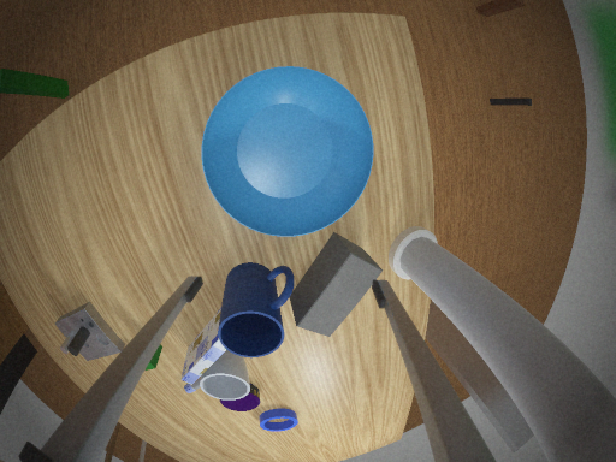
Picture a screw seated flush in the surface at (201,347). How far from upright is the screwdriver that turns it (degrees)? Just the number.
89
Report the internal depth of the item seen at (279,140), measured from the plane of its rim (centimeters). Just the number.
4.9
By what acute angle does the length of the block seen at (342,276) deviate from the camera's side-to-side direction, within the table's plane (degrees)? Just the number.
57
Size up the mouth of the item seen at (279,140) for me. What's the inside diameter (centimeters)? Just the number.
18.0
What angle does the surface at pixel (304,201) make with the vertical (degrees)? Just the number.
48
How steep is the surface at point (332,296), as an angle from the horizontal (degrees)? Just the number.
0
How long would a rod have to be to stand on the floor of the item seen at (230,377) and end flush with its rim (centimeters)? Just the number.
6.6
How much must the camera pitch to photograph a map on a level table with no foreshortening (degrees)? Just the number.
24
